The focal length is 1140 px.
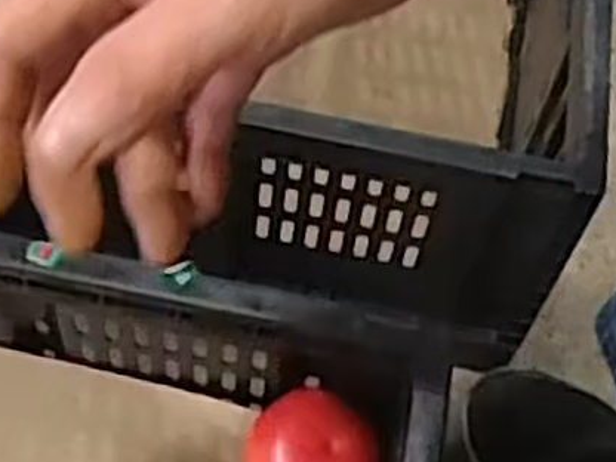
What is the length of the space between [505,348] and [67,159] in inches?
20.41

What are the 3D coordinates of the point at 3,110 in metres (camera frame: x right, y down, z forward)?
(-0.077, -0.030, 0.283)

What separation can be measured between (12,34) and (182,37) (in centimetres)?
5.4

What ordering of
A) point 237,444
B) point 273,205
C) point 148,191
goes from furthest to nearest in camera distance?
1. point 273,205
2. point 237,444
3. point 148,191

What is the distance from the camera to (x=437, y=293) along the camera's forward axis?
707mm

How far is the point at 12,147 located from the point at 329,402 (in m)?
0.310

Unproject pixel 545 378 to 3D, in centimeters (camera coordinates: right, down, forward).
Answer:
(15.2, 9.4, 74.2)

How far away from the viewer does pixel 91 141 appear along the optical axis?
25.5 cm

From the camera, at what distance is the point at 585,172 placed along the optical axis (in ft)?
1.881

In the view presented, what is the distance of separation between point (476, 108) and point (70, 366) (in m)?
0.414

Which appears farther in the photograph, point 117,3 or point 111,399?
point 111,399

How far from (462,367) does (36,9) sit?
0.541 metres

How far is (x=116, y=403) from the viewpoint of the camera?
0.599 metres

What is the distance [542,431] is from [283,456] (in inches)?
8.47

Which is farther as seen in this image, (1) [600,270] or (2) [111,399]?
(1) [600,270]

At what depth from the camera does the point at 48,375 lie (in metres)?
0.604

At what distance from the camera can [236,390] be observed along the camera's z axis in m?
0.602

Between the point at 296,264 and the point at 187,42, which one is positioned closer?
the point at 187,42

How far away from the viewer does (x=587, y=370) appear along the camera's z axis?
764 millimetres

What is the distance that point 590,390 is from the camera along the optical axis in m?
0.745

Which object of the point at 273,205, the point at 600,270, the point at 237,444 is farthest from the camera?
the point at 600,270

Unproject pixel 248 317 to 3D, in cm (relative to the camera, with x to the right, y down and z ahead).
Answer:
(-2.7, 3.9, 52.3)

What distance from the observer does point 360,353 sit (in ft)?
1.750
